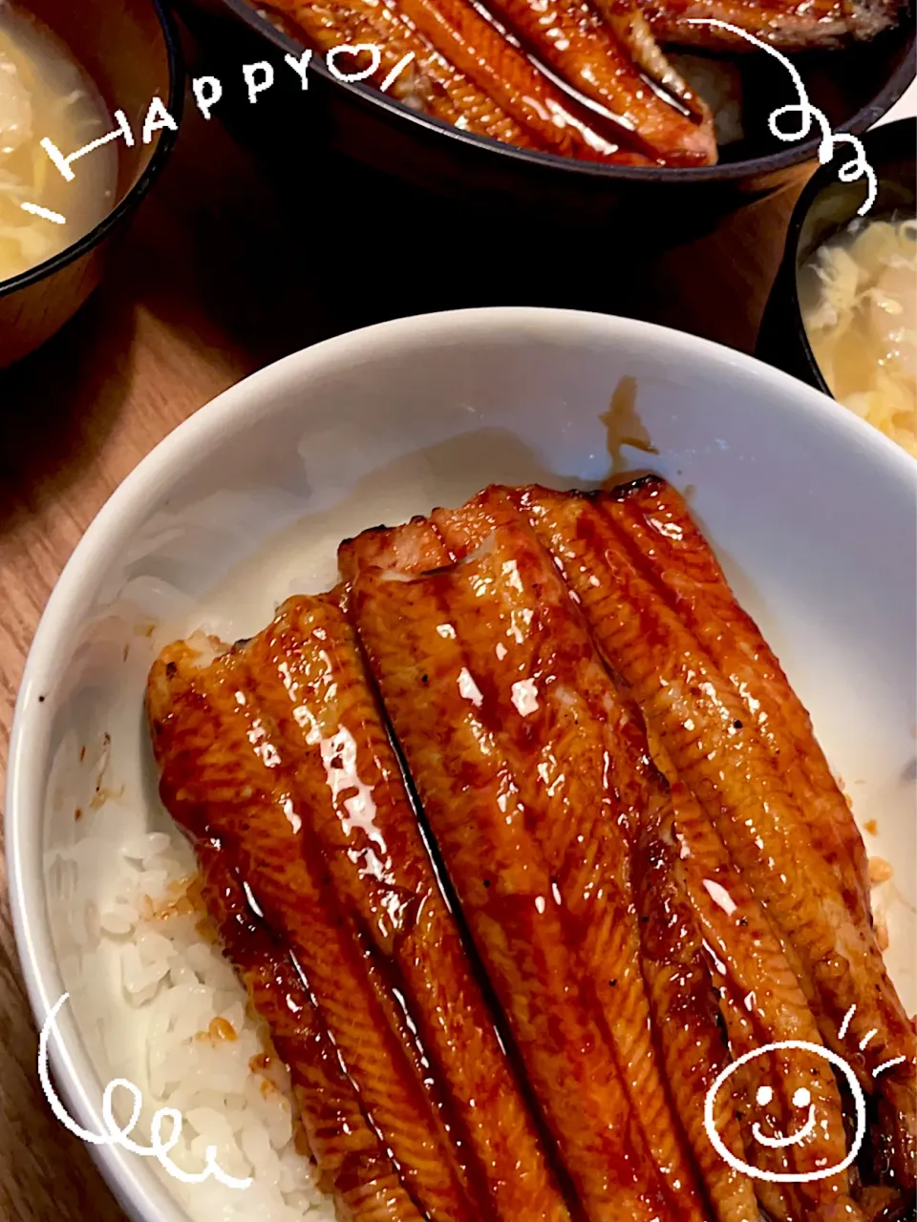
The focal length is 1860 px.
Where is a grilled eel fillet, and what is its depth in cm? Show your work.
Pixel: (741, 666)
Opposite edges: (634, 483), (869, 919)
Size in the image = sqrt((869 - 634)**2 + (919 - 483)**2) = 495 px
True size ~ 7.8 cm
Depth = focal length * true size / size in the image = 1860 * 7.8 / 495 = 29.3 cm
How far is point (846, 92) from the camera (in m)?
0.315
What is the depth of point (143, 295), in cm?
32.4
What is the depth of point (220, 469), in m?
0.286
